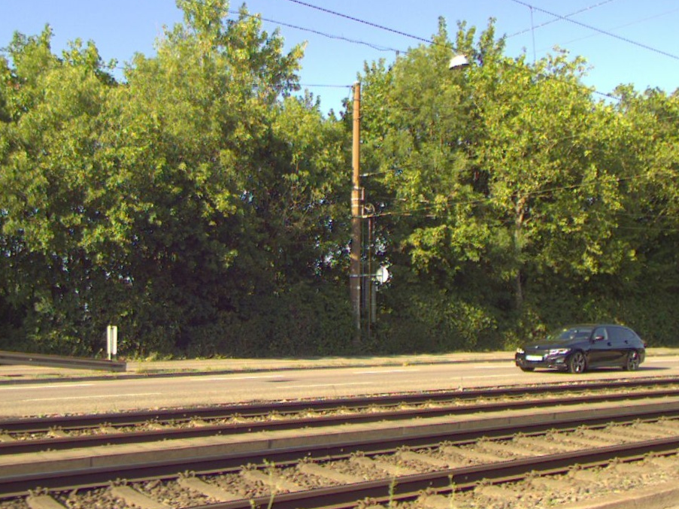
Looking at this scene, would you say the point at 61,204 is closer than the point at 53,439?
No

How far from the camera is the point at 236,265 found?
97.6 ft

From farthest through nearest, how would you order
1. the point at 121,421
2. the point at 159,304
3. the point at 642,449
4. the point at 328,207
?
the point at 328,207 > the point at 159,304 > the point at 121,421 > the point at 642,449

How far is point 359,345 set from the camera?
32.7m

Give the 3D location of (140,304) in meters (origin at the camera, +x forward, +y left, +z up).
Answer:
(25.13, 6.96, -1.65)

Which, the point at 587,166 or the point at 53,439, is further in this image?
the point at 587,166

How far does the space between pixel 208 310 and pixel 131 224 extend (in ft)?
26.6

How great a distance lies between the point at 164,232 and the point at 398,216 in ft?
48.6

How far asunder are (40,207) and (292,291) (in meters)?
11.7

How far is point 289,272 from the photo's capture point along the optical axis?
1334 inches

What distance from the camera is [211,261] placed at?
25894 mm

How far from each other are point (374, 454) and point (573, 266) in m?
38.2

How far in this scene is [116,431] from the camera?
7402 millimetres

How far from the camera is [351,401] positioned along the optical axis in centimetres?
1189

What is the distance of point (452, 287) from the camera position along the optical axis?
1530 inches

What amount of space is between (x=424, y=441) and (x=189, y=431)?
2.61 metres

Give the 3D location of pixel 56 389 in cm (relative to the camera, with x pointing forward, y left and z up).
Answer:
(1391, 561, -258)

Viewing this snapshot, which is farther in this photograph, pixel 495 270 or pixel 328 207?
pixel 495 270

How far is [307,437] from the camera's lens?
26.1 feet

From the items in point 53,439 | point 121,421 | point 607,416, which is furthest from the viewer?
point 607,416

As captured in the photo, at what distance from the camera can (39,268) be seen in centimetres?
2256

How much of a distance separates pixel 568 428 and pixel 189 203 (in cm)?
1777

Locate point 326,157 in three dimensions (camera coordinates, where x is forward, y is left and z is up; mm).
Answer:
(35528, 731, 4329)
